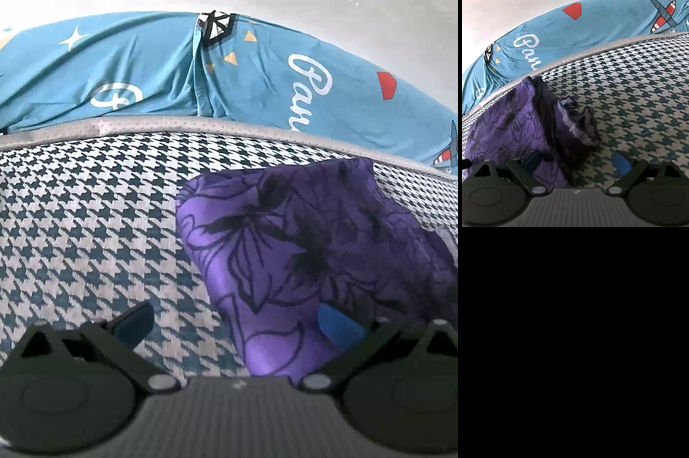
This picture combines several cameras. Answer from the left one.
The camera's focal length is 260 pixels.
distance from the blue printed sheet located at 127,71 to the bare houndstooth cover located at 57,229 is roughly 0.206 m
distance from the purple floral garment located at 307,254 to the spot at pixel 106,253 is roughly 0.144 m
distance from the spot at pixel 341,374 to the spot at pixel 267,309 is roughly 0.084 m
